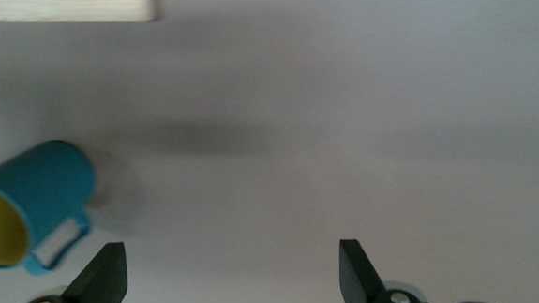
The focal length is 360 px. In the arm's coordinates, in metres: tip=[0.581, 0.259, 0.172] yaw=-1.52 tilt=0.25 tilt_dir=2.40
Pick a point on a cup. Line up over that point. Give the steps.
Cup: at (37, 207)
Going straight down, the gripper lands at: (277, 126)
Error right in the picture ≈ -0.192 m
Error up in the picture ≈ -0.053 m
Picture right, in the arm's axes = (cos(yaw), sin(yaw)) = (cos(-1.52), sin(-1.52)) = (0.051, -0.999)
Picture up, in the arm's axes = (-sin(yaw), cos(yaw)) = (0.999, 0.051)
Move = error right × picture right + error up × picture up = -0.192 × (0.051, -0.999) + (-0.053) × (0.999, 0.051) = (-0.063, 0.189) m
Target = tip + move = (0.581, 0.259) + (-0.063, 0.189) = (0.518, 0.448) m
Length of the move = √((-0.063)² + 0.189²) = 0.199 m
Lined up to begin with (within 0.02 m)? 0.199 ≥ 0.02, so no
